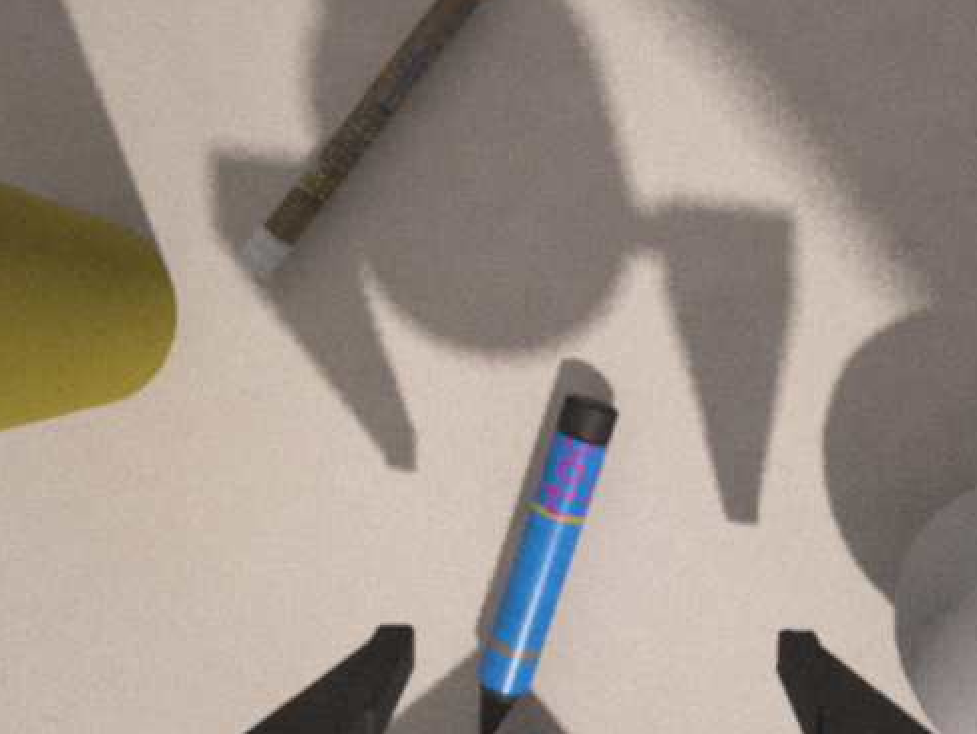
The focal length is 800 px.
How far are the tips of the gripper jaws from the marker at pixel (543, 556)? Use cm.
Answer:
3 cm.
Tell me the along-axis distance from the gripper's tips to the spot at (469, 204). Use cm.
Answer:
6 cm.
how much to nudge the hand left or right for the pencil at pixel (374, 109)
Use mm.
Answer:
Left by 58 mm.
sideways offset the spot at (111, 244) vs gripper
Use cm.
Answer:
Left by 13 cm.
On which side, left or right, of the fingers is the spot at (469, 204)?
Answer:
Left.
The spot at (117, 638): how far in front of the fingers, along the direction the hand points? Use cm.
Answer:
6 cm.
